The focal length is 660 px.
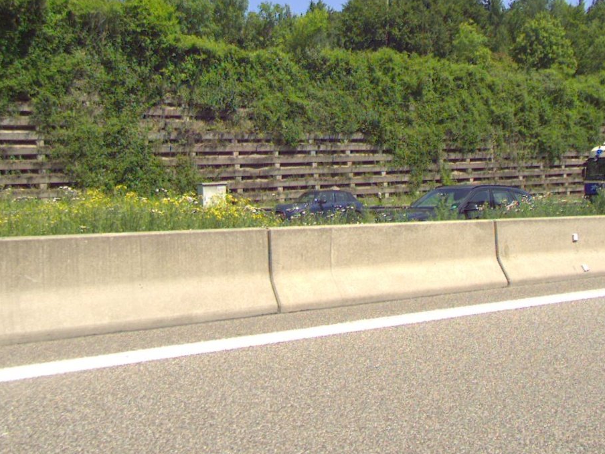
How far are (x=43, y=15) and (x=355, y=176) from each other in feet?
59.7

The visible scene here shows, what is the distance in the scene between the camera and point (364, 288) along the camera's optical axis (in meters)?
7.47

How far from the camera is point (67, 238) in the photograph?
5.67 m

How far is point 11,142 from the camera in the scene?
2647cm

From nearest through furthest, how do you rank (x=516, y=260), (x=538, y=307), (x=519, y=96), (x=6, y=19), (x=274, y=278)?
(x=274, y=278) → (x=538, y=307) → (x=516, y=260) → (x=6, y=19) → (x=519, y=96)

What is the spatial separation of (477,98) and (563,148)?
8850 millimetres

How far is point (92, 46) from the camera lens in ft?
95.9

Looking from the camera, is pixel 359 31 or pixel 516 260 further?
pixel 359 31

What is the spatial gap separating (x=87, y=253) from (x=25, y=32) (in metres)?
25.3

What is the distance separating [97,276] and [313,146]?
30418 millimetres

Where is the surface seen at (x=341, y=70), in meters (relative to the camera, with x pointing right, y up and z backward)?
(2.21, 8.66, -37.74)

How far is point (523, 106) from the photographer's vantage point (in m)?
46.5

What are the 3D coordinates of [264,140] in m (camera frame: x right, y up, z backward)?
(-2.03, 4.28, -33.75)

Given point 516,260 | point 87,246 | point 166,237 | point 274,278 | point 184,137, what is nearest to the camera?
point 87,246

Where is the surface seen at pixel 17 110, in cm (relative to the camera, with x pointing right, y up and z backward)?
(-1219, 477, -2698)

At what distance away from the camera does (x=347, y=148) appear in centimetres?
3721

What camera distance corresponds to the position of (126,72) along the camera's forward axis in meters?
29.9

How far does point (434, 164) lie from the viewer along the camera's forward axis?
1609 inches

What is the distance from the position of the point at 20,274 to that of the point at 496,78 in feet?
143

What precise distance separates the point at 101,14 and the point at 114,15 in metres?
0.67

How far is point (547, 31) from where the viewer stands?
57684 millimetres

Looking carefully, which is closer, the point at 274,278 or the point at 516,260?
the point at 274,278

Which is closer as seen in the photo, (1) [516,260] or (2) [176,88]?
(1) [516,260]
